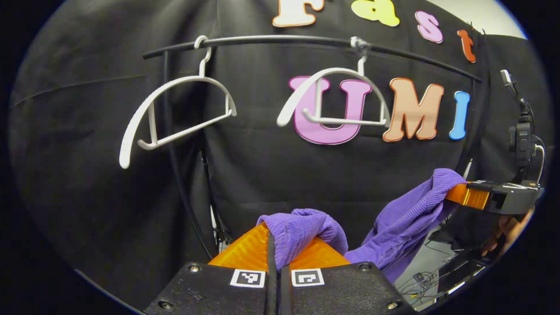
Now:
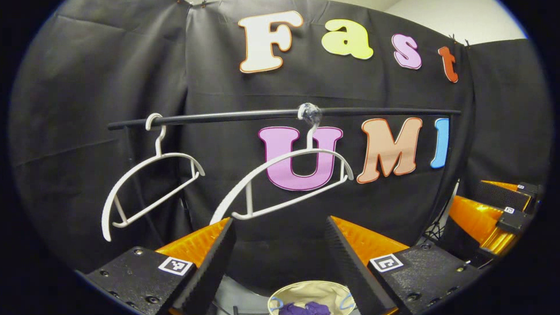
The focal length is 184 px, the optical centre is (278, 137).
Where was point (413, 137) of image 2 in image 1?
[436, 103]
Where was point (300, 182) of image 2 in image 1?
[327, 135]
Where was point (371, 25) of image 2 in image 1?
[396, 0]
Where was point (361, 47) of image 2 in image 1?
[388, 16]
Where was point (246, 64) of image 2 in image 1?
[279, 19]
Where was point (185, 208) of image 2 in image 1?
[205, 163]
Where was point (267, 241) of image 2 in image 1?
[287, 200]
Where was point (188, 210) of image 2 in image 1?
[208, 166]
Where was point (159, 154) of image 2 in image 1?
[202, 75]
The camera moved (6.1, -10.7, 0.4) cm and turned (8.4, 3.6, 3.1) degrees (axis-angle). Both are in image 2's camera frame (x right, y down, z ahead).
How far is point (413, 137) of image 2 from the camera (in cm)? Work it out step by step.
In image 1: (436, 103)
Lens distortion: too large to triangulate
Estimated depth ~ 60.4 cm
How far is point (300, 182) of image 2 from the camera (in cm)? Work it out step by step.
In image 1: (327, 135)
Lens distortion: too large to triangulate
Estimated depth ~ 66.8 cm
